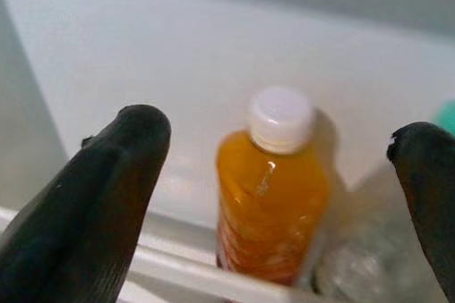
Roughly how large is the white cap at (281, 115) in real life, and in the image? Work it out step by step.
Real size ~ 3.1 cm
Edges: (281, 87), (281, 153)
Size in pixels = 153 - 87 = 66 px
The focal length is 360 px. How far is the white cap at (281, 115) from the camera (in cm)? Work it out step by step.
Distance = focal length * real size / size in pixels = 360 * 3.1 / 66 = 16.9 cm
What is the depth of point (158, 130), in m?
0.10
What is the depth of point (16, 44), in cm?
21.2
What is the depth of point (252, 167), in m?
0.17
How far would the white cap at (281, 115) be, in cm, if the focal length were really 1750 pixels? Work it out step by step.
Distance = focal length * real size / size in pixels = 1750 * 3.1 / 66 = 82.2 cm
